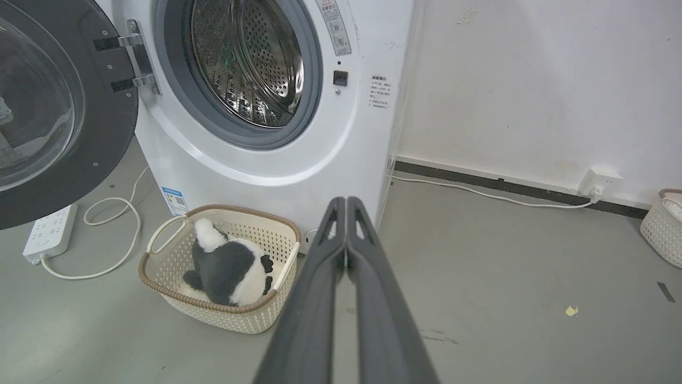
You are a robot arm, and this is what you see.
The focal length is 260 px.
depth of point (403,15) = 32.8 centimetres
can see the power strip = yes
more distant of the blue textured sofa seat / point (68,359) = blue textured sofa seat not found
